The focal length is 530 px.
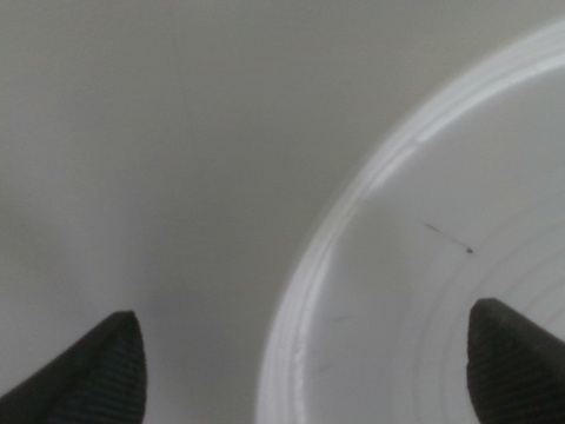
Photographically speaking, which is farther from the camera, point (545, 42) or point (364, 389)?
point (364, 389)

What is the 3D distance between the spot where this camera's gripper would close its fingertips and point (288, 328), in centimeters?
2.1

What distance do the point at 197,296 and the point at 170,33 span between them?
64 millimetres

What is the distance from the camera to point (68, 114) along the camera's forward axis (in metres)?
0.126

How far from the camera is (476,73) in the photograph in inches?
4.83

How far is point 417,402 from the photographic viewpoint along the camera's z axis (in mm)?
147

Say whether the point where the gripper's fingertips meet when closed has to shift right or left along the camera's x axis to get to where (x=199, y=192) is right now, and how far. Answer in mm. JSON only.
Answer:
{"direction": "left", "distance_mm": 26}

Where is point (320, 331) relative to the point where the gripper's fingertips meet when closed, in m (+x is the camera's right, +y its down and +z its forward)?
(0.004, 0.000, 0.021)

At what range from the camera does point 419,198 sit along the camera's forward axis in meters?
0.133

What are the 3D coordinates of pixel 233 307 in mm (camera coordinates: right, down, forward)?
(-13, 25, 139)

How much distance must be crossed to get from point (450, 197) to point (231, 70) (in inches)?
2.45

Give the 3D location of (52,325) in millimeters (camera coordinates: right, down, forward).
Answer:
(-59, 29, 138)

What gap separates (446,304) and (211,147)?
0.073 m

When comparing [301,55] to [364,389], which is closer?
[301,55]

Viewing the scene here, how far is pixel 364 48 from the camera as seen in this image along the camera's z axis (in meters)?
0.124

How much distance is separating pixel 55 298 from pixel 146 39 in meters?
0.068

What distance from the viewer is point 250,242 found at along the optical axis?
0.441 feet

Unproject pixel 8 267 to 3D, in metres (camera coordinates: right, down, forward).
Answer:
(-0.068, 0.014, 0.134)

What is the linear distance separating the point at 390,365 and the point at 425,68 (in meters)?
0.077

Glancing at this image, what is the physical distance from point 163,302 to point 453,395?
3.27 inches

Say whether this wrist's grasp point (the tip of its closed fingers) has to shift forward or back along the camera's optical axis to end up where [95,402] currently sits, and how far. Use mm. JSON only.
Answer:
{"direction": "back", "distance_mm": 25}

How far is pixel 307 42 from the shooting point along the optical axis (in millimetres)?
123

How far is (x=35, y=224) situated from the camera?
13.2 centimetres

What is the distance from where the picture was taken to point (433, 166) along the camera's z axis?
131 millimetres
